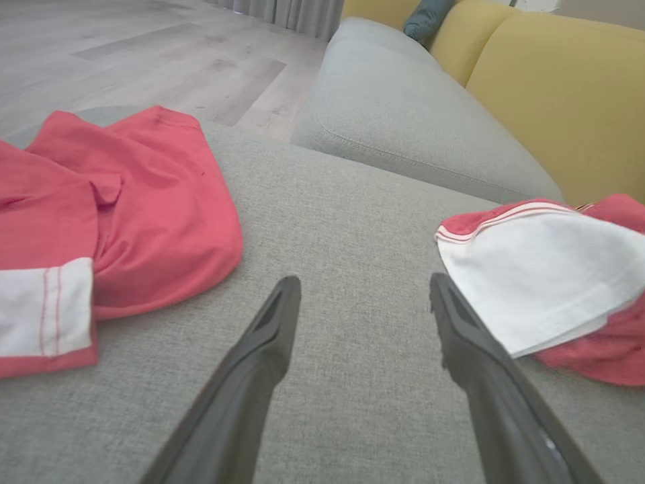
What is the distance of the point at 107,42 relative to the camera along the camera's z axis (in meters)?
1.605

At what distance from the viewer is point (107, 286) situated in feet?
0.524

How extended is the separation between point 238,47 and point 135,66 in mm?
911

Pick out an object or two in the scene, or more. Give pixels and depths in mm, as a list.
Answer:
- yellow backrest [638, 114]: 542 mm
- garment [572, 283]: 187 mm

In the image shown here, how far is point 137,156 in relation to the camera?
0.807ft

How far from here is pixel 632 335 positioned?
0.173m

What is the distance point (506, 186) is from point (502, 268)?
427 mm

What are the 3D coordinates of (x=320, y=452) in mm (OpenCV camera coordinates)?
(-1, 92, 140)

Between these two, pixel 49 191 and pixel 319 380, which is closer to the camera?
pixel 319 380

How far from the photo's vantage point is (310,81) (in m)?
2.034

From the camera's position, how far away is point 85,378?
0.147 m

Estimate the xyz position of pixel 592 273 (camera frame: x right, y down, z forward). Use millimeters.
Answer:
(165, 19, 180)

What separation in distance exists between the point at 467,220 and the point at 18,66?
1.592 m

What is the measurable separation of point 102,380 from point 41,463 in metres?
0.034

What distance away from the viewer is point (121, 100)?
46.93 inches

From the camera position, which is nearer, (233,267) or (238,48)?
(233,267)

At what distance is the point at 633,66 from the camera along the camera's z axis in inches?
23.07

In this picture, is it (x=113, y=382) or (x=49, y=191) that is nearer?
(x=113, y=382)
